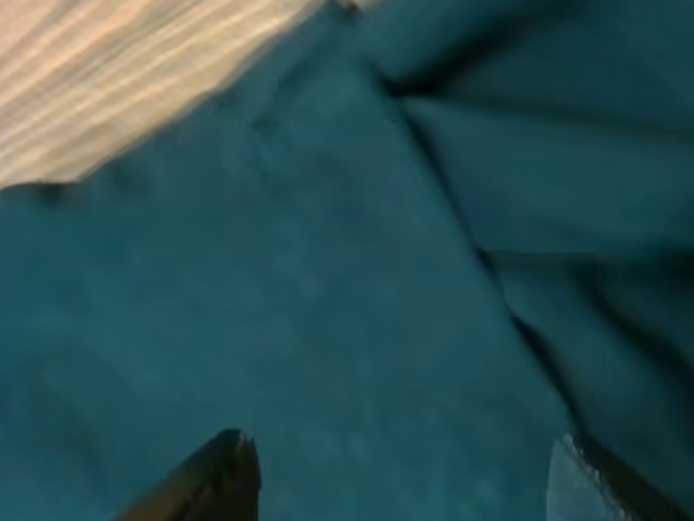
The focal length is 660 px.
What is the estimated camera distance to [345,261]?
0.19 meters

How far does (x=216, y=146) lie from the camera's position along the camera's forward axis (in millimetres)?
211

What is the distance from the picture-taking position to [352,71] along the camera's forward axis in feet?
0.57

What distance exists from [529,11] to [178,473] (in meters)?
0.14

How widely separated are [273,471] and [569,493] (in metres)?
0.15

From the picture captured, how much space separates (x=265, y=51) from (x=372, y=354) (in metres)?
0.10

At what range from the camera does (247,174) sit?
0.675ft

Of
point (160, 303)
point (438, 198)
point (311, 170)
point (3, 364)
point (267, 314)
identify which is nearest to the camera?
point (438, 198)

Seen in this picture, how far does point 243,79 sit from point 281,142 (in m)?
0.03

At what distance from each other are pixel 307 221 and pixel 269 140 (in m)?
0.03

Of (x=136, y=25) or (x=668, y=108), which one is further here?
(x=136, y=25)

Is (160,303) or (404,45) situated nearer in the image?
(404,45)

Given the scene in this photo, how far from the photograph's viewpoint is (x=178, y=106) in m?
0.25

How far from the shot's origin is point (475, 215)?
16.9 centimetres

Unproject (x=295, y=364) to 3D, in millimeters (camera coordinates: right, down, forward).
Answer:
(-16, 33, 211)

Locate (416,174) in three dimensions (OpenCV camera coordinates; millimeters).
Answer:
(19, -23, 172)

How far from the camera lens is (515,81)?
16.7cm

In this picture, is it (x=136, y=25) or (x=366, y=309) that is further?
(x=136, y=25)

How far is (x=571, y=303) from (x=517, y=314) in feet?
0.05

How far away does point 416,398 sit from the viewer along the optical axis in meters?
0.19

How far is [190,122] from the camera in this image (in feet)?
0.73

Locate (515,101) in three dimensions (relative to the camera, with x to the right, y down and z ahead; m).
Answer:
(0.044, -0.042, 0.167)

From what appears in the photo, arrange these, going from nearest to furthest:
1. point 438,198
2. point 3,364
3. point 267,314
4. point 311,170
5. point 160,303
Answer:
1. point 438,198
2. point 311,170
3. point 267,314
4. point 160,303
5. point 3,364
